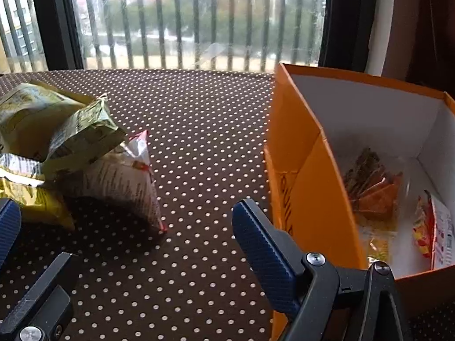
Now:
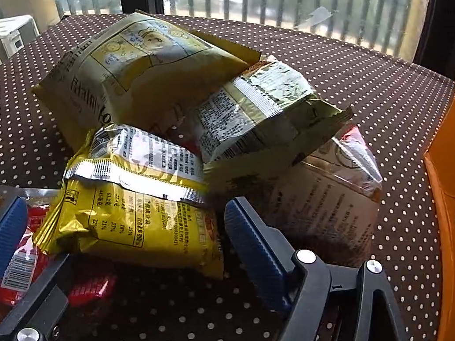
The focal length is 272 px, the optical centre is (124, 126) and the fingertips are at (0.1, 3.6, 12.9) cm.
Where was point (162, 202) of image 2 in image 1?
[29, 187]
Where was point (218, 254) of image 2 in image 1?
[67, 214]
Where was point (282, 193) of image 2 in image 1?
[88, 176]
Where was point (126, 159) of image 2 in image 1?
[7, 167]
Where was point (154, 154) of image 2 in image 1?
[22, 165]
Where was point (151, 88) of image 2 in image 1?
[28, 128]
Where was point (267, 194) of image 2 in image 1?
[81, 177]
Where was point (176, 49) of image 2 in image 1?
[39, 104]
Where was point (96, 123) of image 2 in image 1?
out of view
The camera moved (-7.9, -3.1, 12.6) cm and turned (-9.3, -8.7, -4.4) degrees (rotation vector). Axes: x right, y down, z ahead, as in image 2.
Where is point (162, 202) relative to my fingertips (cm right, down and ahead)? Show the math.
Match in image 1: (29, 187)
Lens distortion: too large to triangulate
Depth by eye ≈ 11.9 cm
Right of the camera = (x - centre x) · depth / focal length = (162 - 124) · 11.9 / 272 = 1.7 cm
Down from the camera = (y - centre y) · depth / focal length = (202 - 126) · 11.9 / 272 = 3.3 cm
From the fingertips = (right, down, depth) - fingertips = (1.7, 3.3, 11.9) - (0.1, 3.6, 12.9) = (1.6, -0.3, -1.0) cm
Between the fingers? yes
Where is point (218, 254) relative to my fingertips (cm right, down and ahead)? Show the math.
Match in image 1: (67, 214)
Lens distortion: too large to triangulate
Depth by eye ≈ 11.9 cm
Right of the camera ≈ 4.7 cm
Down from the camera ≈ 6.4 cm
From the fingertips = (right, down, depth) - fingertips = (4.7, 6.4, 11.9) - (0.1, 3.6, 12.9) = (4.6, 2.8, -1.0) cm
Between the fingers? no
